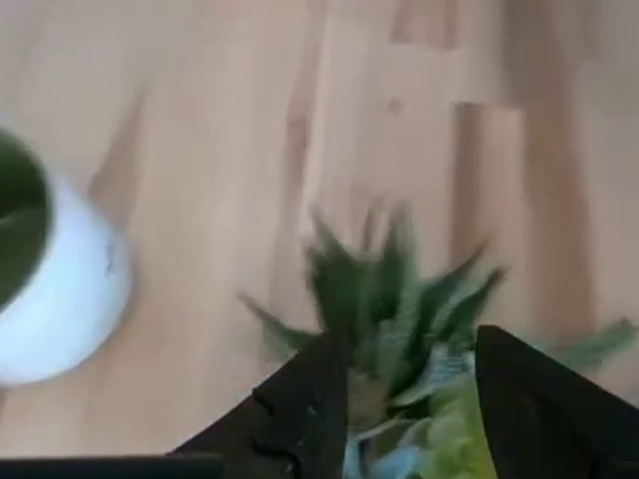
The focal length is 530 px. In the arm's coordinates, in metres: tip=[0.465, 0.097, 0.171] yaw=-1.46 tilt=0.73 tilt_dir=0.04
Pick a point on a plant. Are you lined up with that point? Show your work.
Plant: pixel (402, 315)
Where the gripper would land if it went straight down: (384, 392)
Offset right in the image ~ 0.006 m
Offset up in the image ~ 0.025 m
Image right, in the arm's axes = (cos(yaw), sin(yaw)) = (cos(-1.46), sin(-1.46)) = (0.111, -0.994)
Image up, in the arm's axes = (-sin(yaw), cos(yaw)) = (0.994, 0.111)
Move = offset right * image right + offset up * image up = 0.006 * (0.111, -0.994) + 0.025 * (0.994, 0.111) = (0.026, -0.003) m
Target = tip + move = (0.465, 0.097) + (0.026, -0.003) = (0.491, 0.094) m
Length of the move = sqrt(0.026**2 + (-0.003)**2) = 0.026 m
Lined up (within 0.02 m)? 0.026 >= 0.02, so no
